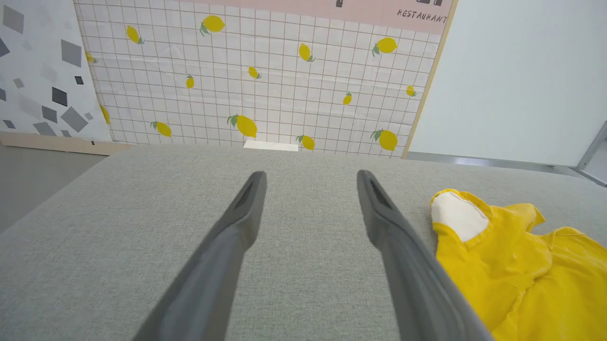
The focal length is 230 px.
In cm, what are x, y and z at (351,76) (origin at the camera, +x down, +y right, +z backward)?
(-30.6, 18.1, -83.0)

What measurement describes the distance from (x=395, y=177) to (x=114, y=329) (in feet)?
1.239

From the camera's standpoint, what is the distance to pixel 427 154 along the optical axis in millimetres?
1177

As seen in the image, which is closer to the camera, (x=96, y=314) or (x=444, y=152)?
(x=96, y=314)

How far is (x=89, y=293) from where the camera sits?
0.184m

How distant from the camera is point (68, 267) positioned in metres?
0.202

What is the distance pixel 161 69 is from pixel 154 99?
12.4 centimetres

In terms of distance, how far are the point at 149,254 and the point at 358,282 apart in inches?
7.86

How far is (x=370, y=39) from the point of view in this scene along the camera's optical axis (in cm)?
77.3

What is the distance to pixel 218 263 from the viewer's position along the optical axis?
6.5 cm

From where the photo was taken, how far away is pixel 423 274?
0.060m

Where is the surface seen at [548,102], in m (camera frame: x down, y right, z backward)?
(-0.280, 1.186, -1.040)

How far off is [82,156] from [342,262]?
1.230m

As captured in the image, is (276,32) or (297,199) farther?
(276,32)

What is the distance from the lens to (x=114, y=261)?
211 millimetres

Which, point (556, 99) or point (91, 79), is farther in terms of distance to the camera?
point (556, 99)

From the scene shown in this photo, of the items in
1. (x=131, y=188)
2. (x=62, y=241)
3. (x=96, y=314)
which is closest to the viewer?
(x=96, y=314)

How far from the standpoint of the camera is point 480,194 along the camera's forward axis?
355 mm

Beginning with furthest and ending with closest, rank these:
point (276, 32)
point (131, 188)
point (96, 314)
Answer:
point (276, 32), point (131, 188), point (96, 314)

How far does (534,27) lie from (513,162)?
2.178 feet

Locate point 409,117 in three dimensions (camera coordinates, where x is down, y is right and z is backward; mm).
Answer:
(-173, 425, -903)

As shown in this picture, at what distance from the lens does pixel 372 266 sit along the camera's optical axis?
0.737 ft

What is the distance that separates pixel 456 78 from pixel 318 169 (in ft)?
3.173
